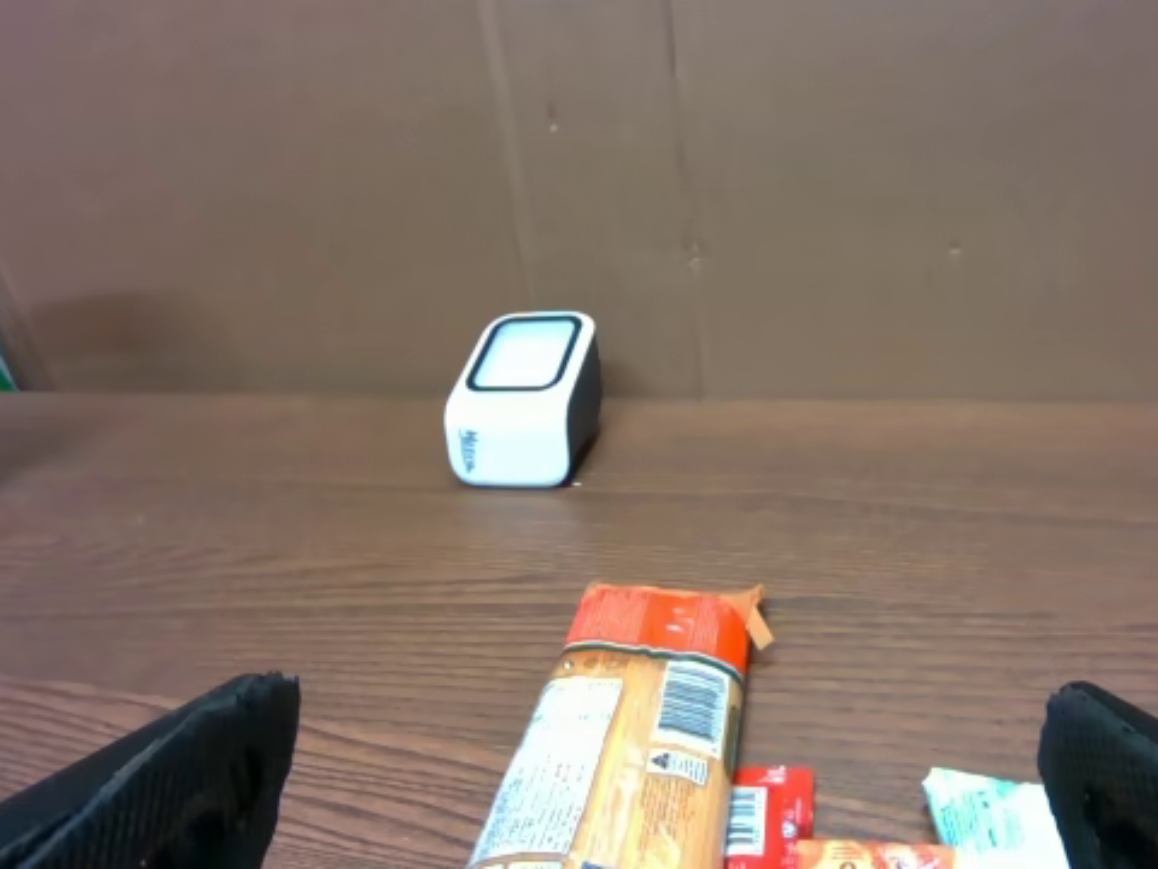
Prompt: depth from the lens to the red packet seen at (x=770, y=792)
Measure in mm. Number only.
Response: 292

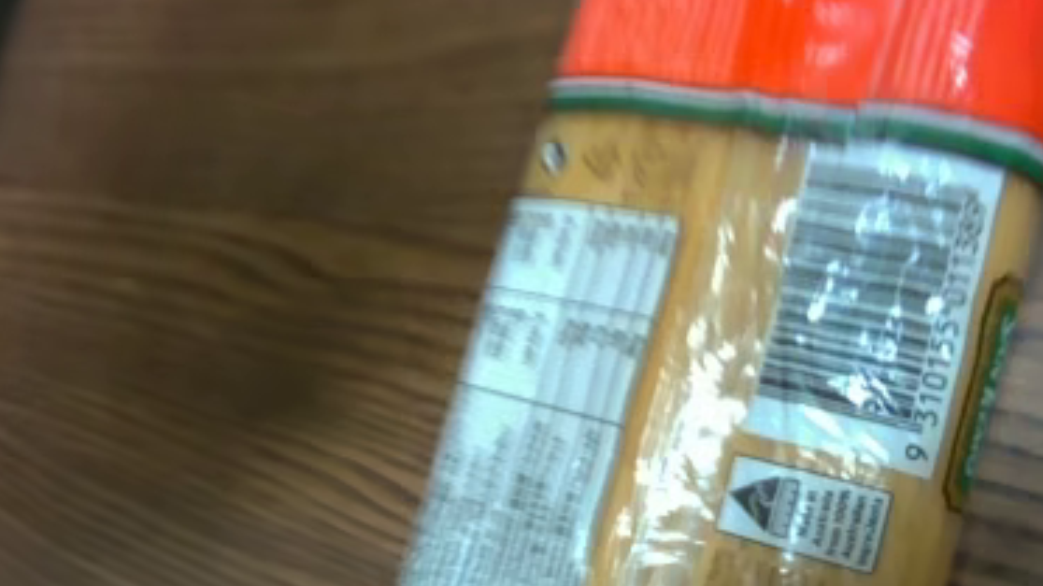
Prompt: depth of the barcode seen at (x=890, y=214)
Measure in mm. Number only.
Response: 126

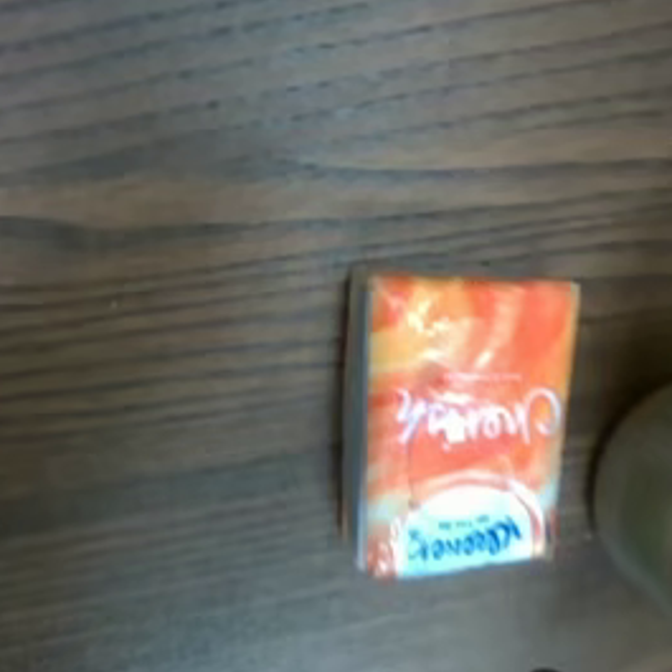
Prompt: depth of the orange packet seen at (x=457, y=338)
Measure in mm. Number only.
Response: 194

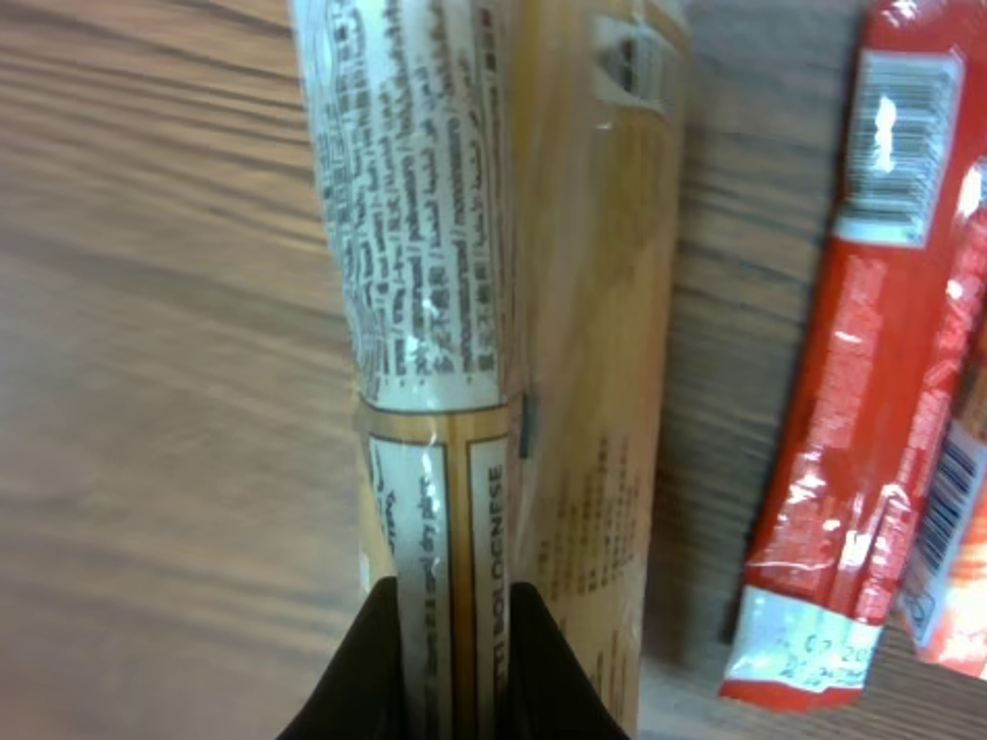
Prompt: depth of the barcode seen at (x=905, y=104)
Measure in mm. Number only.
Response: 122

